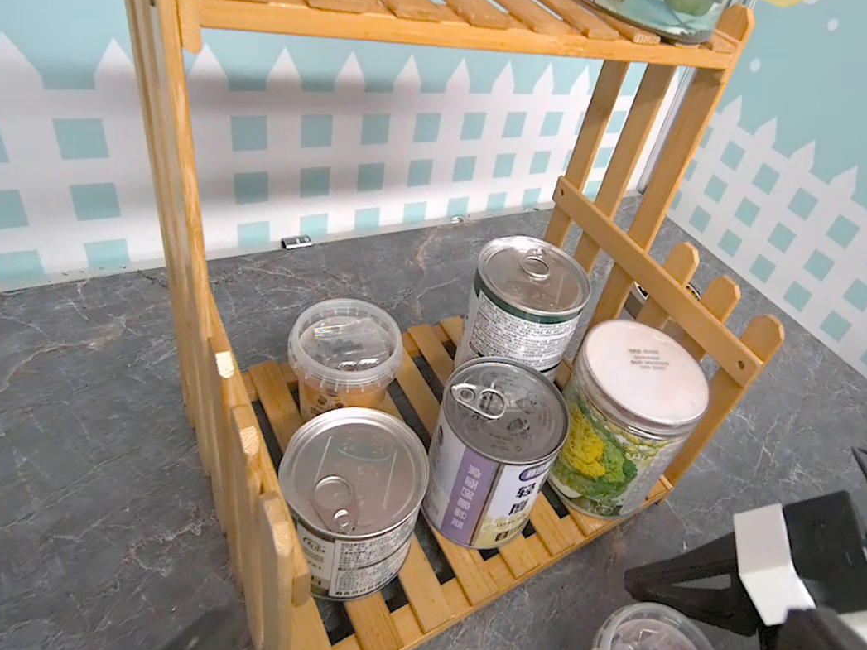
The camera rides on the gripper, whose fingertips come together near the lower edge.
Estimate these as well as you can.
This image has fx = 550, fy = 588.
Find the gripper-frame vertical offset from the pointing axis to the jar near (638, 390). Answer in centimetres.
down by 9.1 cm
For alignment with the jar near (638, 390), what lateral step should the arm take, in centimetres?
right by 7.9 cm
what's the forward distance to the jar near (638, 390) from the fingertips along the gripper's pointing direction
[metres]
0.219 m
